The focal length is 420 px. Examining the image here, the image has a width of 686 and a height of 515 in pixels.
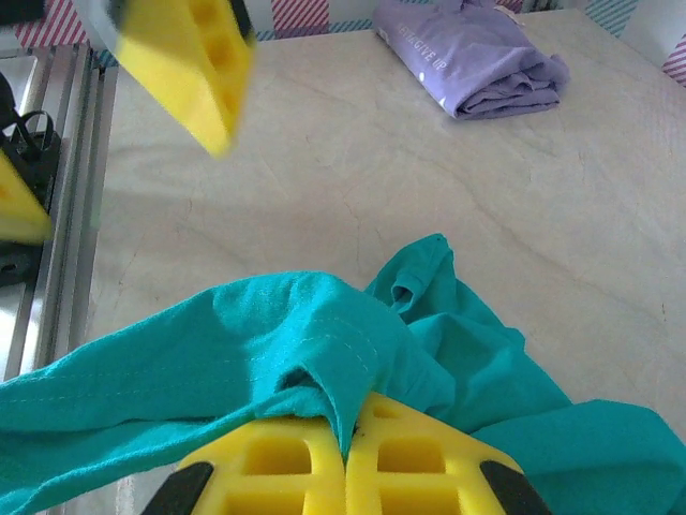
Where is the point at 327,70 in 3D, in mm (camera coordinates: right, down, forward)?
(-14, -246, 548)

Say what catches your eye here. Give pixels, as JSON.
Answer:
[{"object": "teal t-shirt", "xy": [268, 343]}]

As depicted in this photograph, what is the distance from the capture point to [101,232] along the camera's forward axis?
0.38 metres

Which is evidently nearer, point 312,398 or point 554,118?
point 312,398

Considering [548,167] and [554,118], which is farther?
[554,118]

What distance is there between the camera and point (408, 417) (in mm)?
77

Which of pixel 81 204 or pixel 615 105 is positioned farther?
pixel 615 105

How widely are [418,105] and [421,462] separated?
488 millimetres

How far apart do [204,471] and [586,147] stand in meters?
0.52

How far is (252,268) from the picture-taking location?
0.35m

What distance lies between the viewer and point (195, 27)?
0.13 meters

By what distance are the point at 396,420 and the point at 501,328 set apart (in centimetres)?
23.7

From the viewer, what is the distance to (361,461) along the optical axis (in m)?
0.06

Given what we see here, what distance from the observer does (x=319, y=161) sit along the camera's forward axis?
43.8 centimetres

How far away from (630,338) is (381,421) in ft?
1.07

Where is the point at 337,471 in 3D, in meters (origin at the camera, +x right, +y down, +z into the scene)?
(0.000, 0.031, 0.061)

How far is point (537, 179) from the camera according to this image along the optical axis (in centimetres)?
42.5

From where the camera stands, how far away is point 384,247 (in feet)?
1.21
